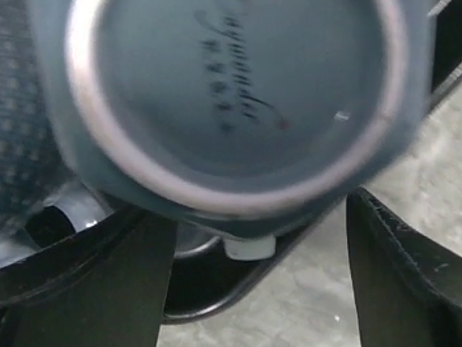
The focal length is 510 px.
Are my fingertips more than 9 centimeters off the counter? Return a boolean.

false

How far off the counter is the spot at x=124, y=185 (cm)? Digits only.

11.0

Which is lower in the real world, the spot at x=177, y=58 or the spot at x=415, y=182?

spot at x=415, y=182

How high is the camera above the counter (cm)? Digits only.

18.3

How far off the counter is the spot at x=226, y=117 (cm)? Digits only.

11.1

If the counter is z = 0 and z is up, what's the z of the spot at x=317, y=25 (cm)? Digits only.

11.3

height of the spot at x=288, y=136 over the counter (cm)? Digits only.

11.2

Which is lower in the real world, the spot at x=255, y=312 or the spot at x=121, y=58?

spot at x=255, y=312

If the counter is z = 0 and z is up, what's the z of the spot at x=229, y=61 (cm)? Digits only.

11.2

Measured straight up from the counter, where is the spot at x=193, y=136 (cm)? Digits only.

11.1

